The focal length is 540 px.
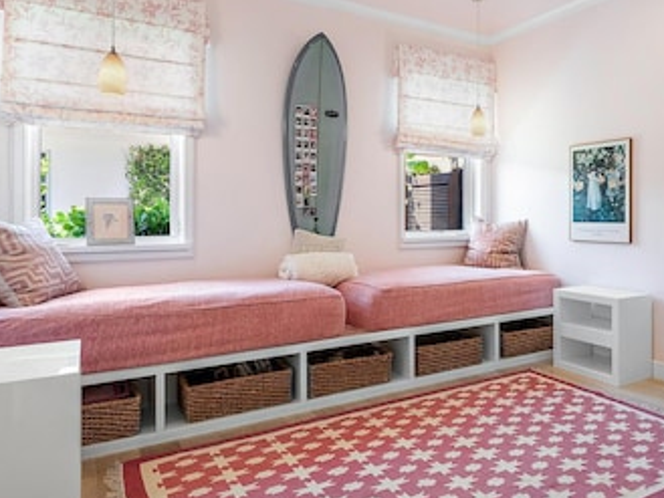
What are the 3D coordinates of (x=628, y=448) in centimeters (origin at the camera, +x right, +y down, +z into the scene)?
(138, 93, 234)

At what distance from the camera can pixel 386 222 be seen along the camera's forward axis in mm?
4369

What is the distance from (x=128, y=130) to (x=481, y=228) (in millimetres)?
2690

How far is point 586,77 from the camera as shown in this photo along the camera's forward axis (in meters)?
3.72

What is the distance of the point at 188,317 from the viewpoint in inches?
115

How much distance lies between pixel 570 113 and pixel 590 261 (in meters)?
1.16

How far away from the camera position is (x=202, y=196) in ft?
12.5

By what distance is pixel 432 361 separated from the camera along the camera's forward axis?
3496 mm

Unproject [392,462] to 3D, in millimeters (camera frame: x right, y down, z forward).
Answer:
(288, 934, 2435)

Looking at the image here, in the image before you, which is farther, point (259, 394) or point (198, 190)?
point (198, 190)

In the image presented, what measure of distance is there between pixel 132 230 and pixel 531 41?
334 centimetres

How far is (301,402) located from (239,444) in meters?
0.48

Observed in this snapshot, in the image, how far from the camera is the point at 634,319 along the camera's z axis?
10.6ft

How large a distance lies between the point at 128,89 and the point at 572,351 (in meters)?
3.42

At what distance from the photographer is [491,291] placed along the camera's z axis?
3658 millimetres

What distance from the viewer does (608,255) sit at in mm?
3615

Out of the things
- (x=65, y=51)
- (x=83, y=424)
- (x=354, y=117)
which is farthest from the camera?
(x=354, y=117)

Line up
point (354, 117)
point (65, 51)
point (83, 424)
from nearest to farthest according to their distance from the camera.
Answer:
point (83, 424), point (65, 51), point (354, 117)

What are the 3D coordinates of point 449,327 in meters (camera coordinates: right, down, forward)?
(0.79, 0.52, 3.53)

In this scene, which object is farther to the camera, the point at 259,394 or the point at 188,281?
the point at 188,281

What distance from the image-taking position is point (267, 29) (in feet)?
12.8

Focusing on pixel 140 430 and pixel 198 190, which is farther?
pixel 198 190

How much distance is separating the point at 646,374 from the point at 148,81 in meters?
3.71
